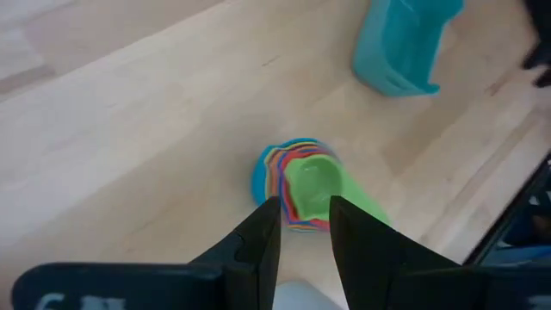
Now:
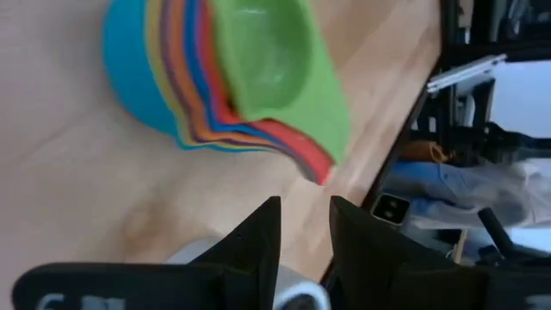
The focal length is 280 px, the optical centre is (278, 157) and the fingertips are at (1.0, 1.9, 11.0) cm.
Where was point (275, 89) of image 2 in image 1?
[321, 204]
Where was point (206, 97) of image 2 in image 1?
[285, 209]
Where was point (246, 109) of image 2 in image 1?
[300, 217]
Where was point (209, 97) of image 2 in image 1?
[286, 209]
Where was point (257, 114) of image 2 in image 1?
[309, 217]
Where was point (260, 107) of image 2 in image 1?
[311, 213]
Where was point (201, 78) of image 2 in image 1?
[283, 200]
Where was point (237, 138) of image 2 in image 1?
[301, 227]
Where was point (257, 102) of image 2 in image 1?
[310, 211]
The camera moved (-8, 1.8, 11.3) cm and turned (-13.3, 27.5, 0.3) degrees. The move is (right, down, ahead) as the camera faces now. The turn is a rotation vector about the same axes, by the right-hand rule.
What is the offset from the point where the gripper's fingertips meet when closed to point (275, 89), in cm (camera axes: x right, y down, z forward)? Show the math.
Same point in image 1: (321, 204)
Lens distortion: small
Without the rotation = (321, 204) rotated by (13.3, -27.5, -0.3) degrees = (183, 138)
Shift in x = 183 - 275 = -92 px
Pixels from centre = 183 - 278 = -95 px
Depth = (focal length * move right - pixels from centre * move ahead) / shift = (280 * (-8) - (-95) * 11.3) / (-92) = (-2240 - (-1073.5)) / (-92) = -1166.5 / (-92) = 12.7 cm
Right of the camera = (x - centre x) * depth / focal length = (275 - 278) * 12.7 / 280 = -0.1 cm
Down from the camera = (y - centre y) * depth / focal length = (89 - 157) * 12.7 / 280 = -3.1 cm
Offset = (right, down, depth) - fingertips = (-0.1, -3.1, 12.7) - (1.0, 1.9, 11.0) = (-1.1, -5.0, 1.7) cm
Between the fingers? no
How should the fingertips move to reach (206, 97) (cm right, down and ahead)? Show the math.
Same point in image 1: (285, 209)
Lens distortion: small
Without the rotation = (285, 209) rotated by (13.3, -27.5, -0.3) degrees = (142, 145)
Shift in x = 142 - 206 = -64 px
Pixels from centre = 142 - 278 = -136 px
Depth = (focal length * move right - pixels from centre * move ahead) / shift = (280 * (-8) - (-136) * 11.3) / (-64) = (-2240 - (-1536.8)) / (-64) = -703.2 / (-64) = 11.0 cm
Right of the camera = (x - centre x) * depth / focal length = (206 - 278) * 11.0 / 280 = -2.8 cm
Down from the camera = (y - centre y) * depth / focal length = (97 - 157) * 11.0 / 280 = -2.4 cm
Offset = (right, down, depth) - fingertips = (-2.8, -2.4, 11.0) - (1.0, 1.9, 11.0) = (-3.8, -4.3, 0.0) cm
Between the fingers? no
